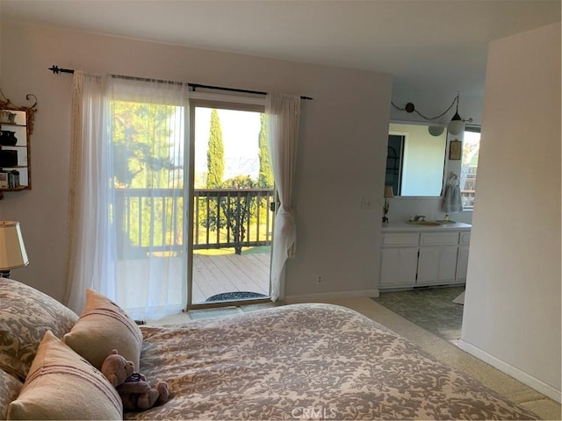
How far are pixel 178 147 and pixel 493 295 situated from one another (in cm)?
295

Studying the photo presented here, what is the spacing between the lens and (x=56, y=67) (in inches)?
126

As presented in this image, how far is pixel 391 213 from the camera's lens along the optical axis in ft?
17.5

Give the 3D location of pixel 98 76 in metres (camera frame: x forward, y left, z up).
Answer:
(3.30, 1.53, 1.13)

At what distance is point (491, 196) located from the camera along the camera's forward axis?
3141 mm

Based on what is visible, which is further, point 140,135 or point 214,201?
point 214,201

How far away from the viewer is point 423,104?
17.2 feet

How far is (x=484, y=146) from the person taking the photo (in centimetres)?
320

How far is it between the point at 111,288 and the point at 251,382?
2.43 metres

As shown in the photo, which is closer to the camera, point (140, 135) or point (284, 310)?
point (284, 310)

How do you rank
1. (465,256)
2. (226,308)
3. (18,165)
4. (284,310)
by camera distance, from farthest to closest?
(465,256), (226,308), (18,165), (284,310)

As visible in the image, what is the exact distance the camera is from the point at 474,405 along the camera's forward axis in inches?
54.1

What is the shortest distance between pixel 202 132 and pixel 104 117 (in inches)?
34.9

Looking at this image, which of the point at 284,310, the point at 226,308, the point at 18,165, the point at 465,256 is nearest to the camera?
the point at 284,310

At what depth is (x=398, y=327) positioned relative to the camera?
12.2ft

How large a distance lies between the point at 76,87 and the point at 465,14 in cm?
299

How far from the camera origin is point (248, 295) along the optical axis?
170 inches

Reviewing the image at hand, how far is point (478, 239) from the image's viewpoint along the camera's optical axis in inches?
128

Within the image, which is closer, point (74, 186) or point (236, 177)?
point (74, 186)

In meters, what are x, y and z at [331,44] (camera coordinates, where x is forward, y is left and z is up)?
(3.35, -0.43, 1.42)

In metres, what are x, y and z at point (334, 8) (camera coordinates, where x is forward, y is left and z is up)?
(2.54, -0.34, 1.31)

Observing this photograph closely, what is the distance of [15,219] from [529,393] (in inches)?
163

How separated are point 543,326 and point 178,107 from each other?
11.1ft
